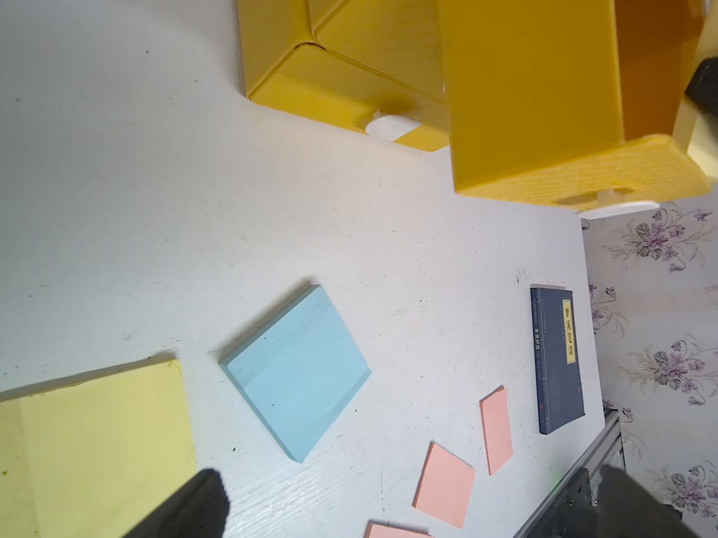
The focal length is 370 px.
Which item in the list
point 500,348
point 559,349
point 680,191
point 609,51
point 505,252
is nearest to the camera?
point 609,51

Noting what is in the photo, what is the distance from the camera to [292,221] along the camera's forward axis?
26.9cm

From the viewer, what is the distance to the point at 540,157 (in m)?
0.110

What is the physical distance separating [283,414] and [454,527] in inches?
8.82

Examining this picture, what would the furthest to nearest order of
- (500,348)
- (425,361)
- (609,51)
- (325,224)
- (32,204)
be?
(500,348) → (425,361) → (325,224) → (32,204) → (609,51)

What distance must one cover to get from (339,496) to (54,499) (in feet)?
0.514

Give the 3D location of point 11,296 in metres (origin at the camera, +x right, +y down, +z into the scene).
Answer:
(-0.144, 0.011, 0.184)

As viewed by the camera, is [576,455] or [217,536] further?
[576,455]

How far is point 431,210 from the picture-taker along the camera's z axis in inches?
14.42

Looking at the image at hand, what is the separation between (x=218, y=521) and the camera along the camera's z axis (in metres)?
0.098

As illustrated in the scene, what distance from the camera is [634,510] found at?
0.227 ft

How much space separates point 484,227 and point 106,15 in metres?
0.355

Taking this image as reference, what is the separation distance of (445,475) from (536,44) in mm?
337

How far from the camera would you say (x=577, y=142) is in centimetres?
10.1

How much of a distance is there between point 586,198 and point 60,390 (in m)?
0.256

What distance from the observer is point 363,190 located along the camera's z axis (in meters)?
0.312

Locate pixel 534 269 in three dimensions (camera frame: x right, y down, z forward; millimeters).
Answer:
(254, 1, 498)

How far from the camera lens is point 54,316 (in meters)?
0.192

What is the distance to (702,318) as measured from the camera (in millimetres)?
580

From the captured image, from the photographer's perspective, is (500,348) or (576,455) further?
(576,455)

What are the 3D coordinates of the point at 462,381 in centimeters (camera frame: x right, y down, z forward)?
(10.9, 10.9, 36.9)

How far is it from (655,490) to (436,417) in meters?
0.666
